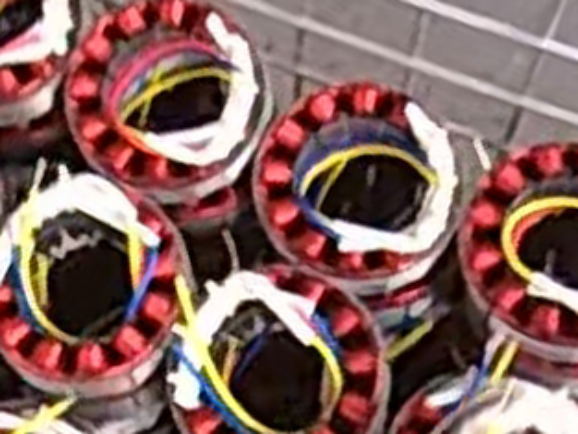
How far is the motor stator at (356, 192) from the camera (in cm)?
63.8
